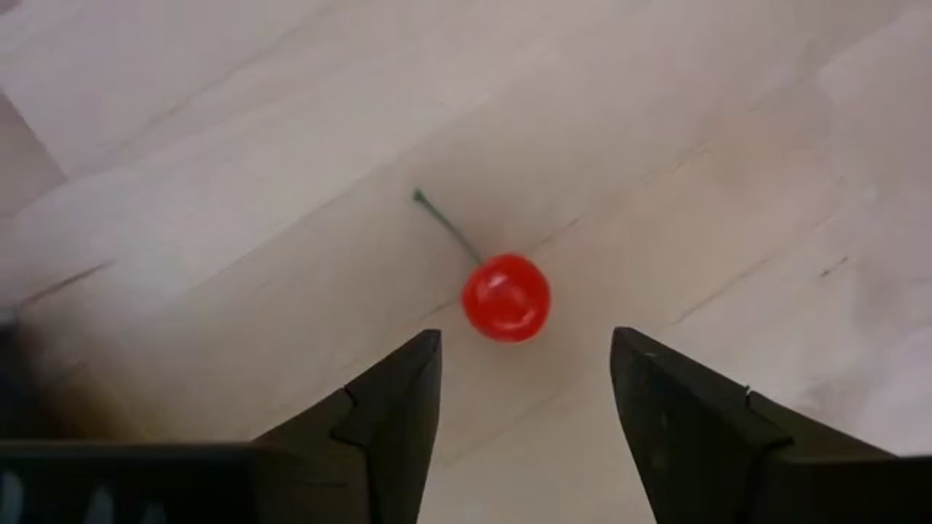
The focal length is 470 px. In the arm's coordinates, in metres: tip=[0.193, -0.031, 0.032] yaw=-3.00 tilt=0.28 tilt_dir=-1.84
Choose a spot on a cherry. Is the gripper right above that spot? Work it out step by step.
Cherry: pixel (507, 297)
Where the gripper would land: (497, 328)
Error right in the picture ≈ 0.003 m
Error up in the picture ≈ 0.008 m
Picture right, in the arm's axes = (cos(yaw), sin(yaw)) = (cos(-3.00), sin(-3.00)) = (-0.990, -0.141)
Picture up, in the arm's axes = (-sin(yaw), cos(yaw)) = (0.141, -0.990)
Move = error right · picture right + error up · picture up = 0.003 · (-0.990, -0.141) + 0.008 · (0.141, -0.990) = (-0.002, -0.008) m
Target = tip + move = (0.193, -0.031) + (-0.002, -0.008) = (0.191, -0.039) m
Distance to move = √((-0.002)² + (-0.008)²) = 0.008 m
Lined up (within 0.02 m)? 0.008 < 0.02, so yes
